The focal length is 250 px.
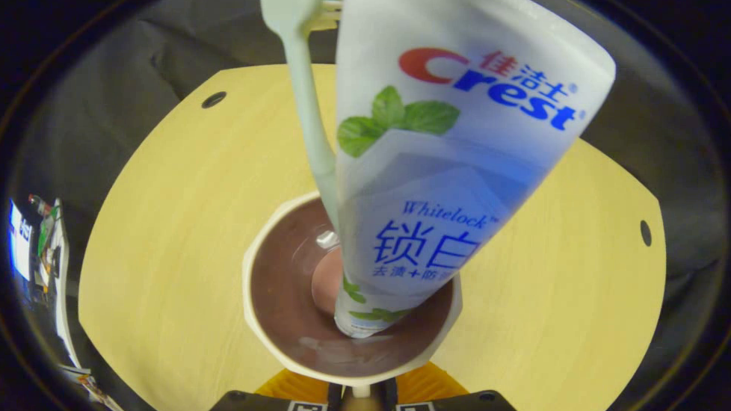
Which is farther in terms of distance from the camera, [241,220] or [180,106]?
[180,106]

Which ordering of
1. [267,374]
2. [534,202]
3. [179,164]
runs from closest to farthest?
[267,374]
[534,202]
[179,164]

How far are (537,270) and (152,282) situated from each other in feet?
1.303

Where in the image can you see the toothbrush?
(303, 87)

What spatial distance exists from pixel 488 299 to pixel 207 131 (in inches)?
15.88

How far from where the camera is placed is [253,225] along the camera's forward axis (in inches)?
8.21

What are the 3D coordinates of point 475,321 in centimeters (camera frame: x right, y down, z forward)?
(8.8, 9.8, 15.9)

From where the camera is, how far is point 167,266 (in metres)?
0.194

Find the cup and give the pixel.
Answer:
[273,290]

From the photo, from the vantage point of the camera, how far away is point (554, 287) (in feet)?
0.540

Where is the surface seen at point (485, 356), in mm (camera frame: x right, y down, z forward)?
(98, 129, 143)

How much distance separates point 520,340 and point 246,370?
0.781 ft

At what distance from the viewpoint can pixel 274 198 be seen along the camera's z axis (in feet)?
0.723

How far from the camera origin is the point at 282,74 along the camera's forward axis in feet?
1.107

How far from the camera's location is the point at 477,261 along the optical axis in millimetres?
183

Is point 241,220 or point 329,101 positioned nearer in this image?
point 241,220

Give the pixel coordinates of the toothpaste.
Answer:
(437, 132)

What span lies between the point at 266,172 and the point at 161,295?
0.629 feet

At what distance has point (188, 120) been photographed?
31.1 cm

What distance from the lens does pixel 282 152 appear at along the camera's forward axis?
248mm
